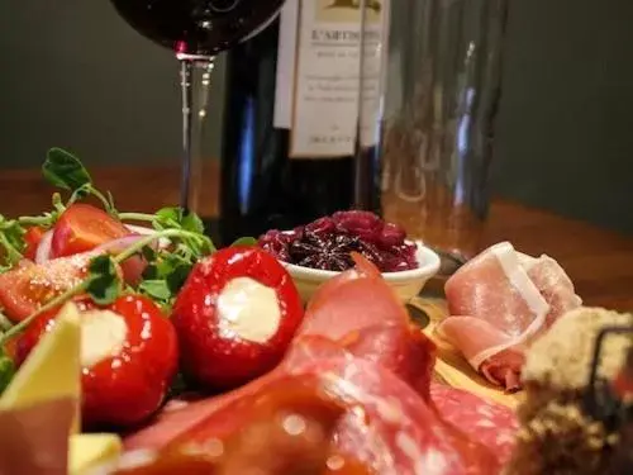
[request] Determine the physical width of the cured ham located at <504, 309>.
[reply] around 4.9 cm
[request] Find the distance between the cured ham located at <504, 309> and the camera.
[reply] around 71.0 cm
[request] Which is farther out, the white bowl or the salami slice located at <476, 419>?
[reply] the white bowl
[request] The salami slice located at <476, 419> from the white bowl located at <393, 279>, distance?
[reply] around 13.3 cm
